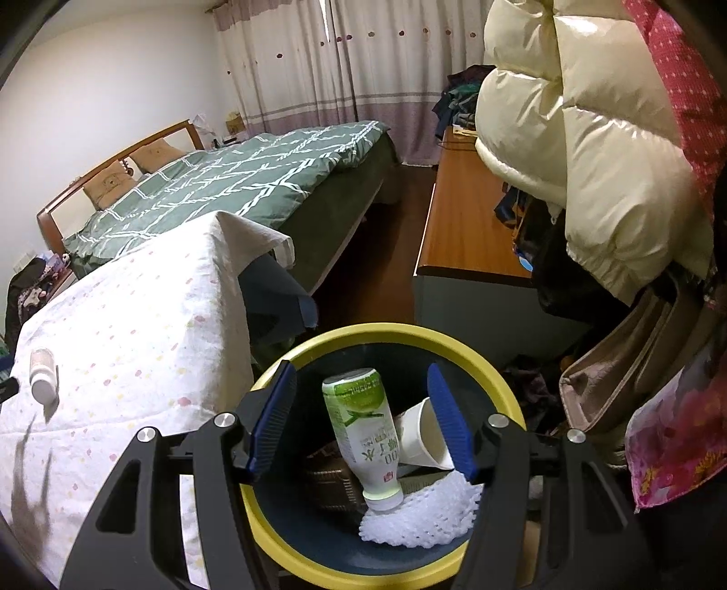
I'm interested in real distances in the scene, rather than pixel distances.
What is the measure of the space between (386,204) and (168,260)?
1922 mm

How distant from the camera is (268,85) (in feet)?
7.650

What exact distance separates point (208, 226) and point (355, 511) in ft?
1.316

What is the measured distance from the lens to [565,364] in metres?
0.333

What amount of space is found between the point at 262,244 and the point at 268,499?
0.365 metres

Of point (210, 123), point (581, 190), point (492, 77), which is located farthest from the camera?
point (210, 123)

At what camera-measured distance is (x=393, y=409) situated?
28.9 centimetres

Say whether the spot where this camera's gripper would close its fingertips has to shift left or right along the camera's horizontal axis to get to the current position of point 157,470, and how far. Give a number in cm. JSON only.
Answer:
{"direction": "left", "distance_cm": 5.3}

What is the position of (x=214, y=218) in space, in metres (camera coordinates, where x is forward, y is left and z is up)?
(0.353, 0.210, 0.113)

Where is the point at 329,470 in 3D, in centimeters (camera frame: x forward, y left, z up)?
(25.0, 3.2, -18.2)

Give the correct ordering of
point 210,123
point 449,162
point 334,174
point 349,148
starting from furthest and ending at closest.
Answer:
point 210,123
point 349,148
point 334,174
point 449,162

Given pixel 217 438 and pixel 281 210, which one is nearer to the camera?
pixel 217 438

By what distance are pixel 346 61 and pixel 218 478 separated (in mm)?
3099

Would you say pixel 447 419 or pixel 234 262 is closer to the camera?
pixel 447 419

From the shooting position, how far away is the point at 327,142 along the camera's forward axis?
4.686 feet

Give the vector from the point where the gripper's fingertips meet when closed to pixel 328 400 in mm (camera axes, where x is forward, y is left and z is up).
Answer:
(115, 31, -59)

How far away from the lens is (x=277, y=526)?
0.503 feet

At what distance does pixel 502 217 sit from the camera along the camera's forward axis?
1.986 ft

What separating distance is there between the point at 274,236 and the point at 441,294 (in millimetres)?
335

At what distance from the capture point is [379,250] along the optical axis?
5.356 ft

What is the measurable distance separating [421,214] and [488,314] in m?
1.497

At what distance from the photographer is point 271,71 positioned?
86.83 inches

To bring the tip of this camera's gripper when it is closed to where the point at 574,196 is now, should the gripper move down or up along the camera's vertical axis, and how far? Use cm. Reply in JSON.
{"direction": "up", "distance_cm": 11.2}

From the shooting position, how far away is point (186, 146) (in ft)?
7.369

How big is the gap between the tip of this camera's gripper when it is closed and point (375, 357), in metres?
0.144

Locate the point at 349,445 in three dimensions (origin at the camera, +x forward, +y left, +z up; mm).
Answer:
(232, 10, -137)

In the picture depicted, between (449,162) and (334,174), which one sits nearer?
(449,162)
